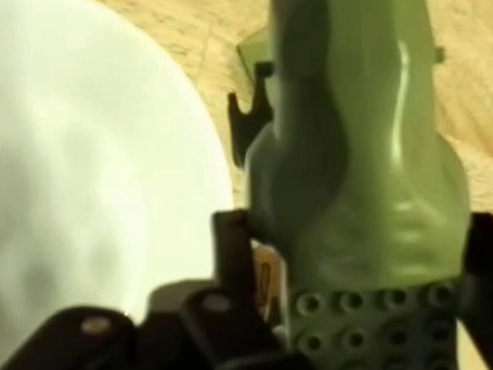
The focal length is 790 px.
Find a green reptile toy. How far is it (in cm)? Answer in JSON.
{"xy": [352, 167], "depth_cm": 14.2}
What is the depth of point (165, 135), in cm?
30.1
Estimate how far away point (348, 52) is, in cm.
14.1
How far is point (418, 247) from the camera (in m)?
0.14
